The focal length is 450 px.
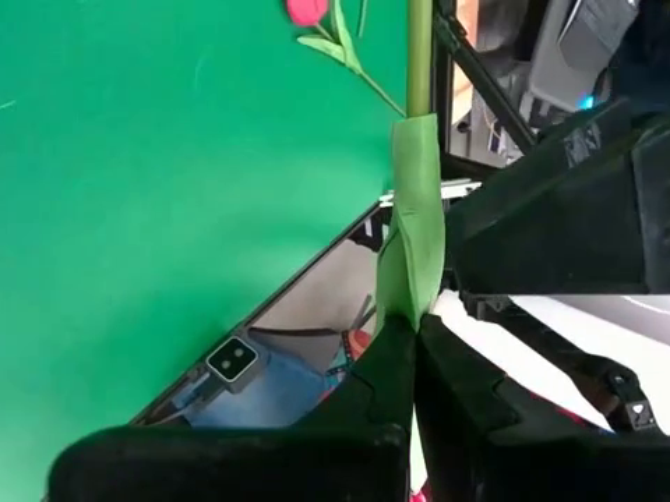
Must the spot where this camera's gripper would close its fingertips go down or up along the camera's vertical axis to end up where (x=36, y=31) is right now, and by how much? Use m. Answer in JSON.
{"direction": "up", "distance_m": 0.152}

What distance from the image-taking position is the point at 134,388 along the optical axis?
0.440m

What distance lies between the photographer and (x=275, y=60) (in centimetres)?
42.5

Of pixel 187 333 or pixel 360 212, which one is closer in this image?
pixel 187 333

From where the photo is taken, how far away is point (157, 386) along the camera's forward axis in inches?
18.20

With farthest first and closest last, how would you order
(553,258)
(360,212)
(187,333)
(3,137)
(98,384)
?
1. (360,212)
2. (187,333)
3. (98,384)
4. (3,137)
5. (553,258)

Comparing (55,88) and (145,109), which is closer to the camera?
(55,88)

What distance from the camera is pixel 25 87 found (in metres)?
0.284

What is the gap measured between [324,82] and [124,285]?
0.933 feet

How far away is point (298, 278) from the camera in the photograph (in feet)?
1.908

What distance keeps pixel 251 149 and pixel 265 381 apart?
424 millimetres

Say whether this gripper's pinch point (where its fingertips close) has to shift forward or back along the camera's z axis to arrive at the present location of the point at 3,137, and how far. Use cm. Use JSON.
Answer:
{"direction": "forward", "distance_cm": 17.6}

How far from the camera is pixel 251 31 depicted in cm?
39.3

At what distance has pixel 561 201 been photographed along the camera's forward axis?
9.8 cm

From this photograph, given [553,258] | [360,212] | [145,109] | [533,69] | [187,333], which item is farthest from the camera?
[533,69]

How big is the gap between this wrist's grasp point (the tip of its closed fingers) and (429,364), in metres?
0.030

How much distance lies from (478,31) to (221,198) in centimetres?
51.0

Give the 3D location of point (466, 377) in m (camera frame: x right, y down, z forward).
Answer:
(0.021, 0.020, 0.071)

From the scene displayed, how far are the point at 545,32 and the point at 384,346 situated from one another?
34.91 inches

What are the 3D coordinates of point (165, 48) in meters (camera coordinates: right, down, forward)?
(-0.125, -0.151, 0.340)

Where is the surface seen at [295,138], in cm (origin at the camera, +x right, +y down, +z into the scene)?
(-4.2, -11.9, 48.4)

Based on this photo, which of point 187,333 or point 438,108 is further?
point 438,108

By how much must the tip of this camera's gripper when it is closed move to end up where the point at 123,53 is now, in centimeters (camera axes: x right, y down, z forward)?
(-16.2, -15.7, 21.1)

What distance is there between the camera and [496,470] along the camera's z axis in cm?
5.0

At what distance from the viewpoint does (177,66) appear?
0.353 metres

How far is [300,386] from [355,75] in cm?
51.8

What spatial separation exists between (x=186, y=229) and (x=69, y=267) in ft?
0.333
